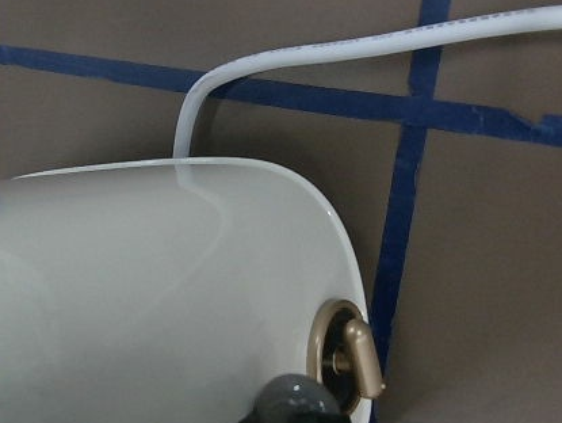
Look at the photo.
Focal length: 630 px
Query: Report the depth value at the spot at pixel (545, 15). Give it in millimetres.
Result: 195 millimetres or so.
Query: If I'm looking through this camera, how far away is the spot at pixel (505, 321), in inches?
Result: Estimated at 8.7 inches.
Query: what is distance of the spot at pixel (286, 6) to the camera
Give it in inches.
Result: That's 9.6 inches.
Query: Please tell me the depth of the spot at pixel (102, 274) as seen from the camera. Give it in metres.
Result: It's 0.146 metres away.
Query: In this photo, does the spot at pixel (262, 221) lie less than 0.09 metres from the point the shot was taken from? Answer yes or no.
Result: No
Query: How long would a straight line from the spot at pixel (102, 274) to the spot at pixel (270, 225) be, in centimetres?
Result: Best guess: 6.4 centimetres.
